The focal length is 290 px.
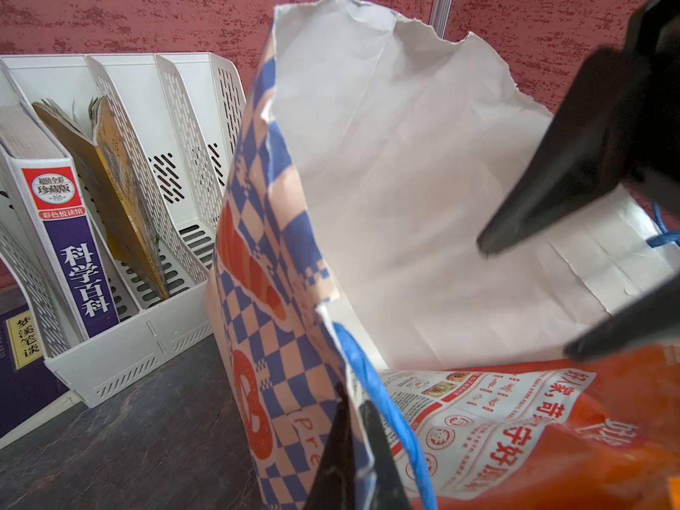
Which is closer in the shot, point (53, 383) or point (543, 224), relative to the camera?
point (543, 224)

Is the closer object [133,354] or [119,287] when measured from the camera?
[133,354]

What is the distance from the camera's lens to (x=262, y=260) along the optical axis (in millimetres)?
104

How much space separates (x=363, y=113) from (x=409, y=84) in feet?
0.11

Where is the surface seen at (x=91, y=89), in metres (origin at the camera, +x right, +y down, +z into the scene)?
(-0.323, -0.203, 0.392)

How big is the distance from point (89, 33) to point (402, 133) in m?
0.45

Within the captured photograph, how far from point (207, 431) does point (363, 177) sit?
30.9 centimetres

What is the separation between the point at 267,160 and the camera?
3.38 inches

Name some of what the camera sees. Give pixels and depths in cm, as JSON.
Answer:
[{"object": "bag", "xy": [394, 177], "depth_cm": 22.7}]

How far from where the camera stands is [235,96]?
1.535ft

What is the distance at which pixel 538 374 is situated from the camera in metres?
0.19

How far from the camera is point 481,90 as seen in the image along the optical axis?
18.2 centimetres

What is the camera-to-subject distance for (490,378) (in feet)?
0.62

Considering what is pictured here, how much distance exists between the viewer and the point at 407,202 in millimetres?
237

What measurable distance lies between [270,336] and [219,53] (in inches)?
21.07

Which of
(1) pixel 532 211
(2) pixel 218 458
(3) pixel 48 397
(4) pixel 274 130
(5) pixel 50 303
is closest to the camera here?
(4) pixel 274 130

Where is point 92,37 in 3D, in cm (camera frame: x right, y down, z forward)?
(-32.3, -26.7, 39.2)

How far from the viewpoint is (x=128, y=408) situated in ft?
1.12
